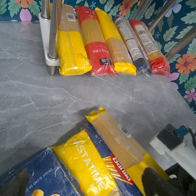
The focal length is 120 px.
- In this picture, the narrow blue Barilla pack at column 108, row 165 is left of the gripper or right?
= right
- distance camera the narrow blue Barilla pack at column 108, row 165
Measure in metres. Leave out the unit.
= 0.285
